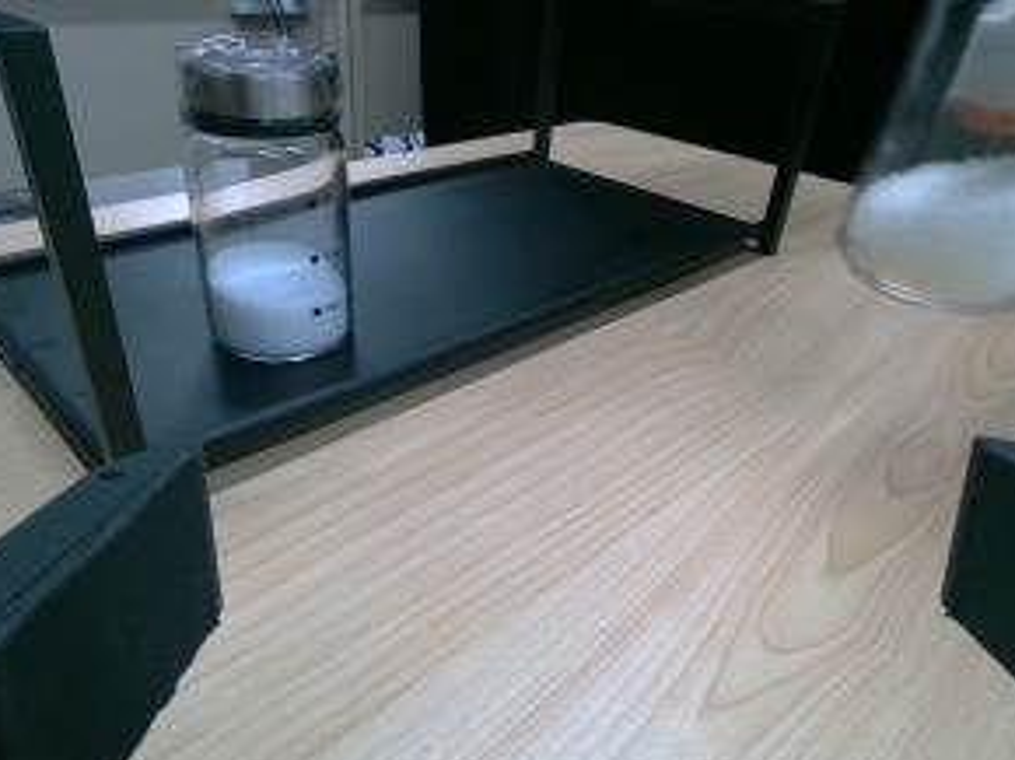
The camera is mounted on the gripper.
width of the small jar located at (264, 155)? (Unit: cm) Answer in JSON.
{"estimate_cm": 5.9}
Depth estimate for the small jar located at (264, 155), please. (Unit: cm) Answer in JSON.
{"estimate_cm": 27.8}
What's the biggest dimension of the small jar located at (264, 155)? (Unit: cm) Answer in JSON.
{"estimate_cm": 12.0}
